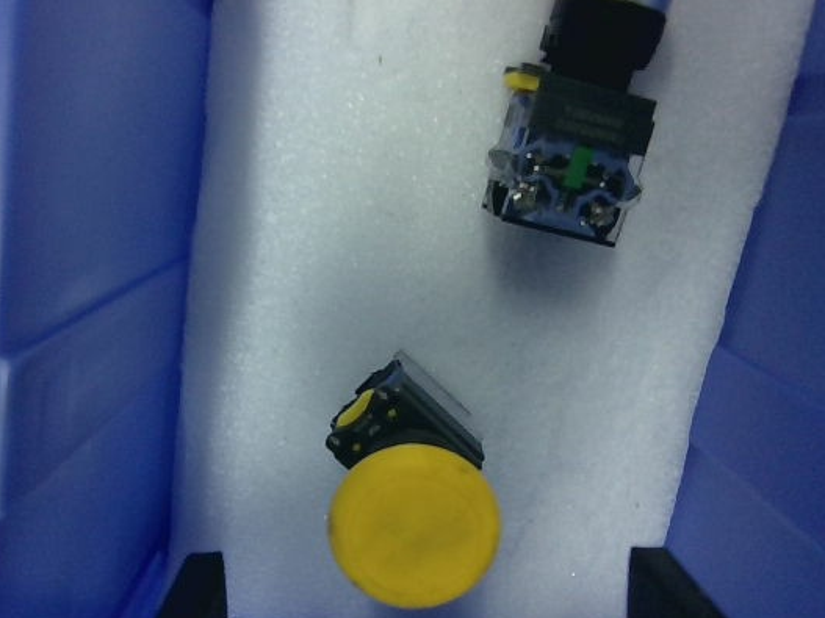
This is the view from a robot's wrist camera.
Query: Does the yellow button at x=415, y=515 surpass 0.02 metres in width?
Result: yes
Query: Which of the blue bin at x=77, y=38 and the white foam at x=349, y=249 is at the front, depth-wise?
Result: the blue bin
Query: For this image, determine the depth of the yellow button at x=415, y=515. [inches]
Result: approx. 6.3 inches
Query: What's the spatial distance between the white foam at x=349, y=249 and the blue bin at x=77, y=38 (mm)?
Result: approx. 105 millimetres
